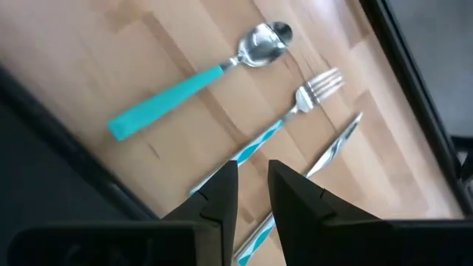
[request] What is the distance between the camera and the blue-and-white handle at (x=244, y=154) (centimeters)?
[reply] 24.2 cm.
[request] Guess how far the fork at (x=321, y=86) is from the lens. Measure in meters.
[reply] 0.282 m.
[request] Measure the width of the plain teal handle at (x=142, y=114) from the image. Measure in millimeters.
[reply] 16 mm.
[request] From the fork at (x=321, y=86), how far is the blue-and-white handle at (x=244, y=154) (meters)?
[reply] 0.127 m.
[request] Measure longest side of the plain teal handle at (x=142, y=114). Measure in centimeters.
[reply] 11.0 cm.
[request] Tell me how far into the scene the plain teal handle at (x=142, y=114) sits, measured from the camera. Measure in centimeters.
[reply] 20.2 cm.
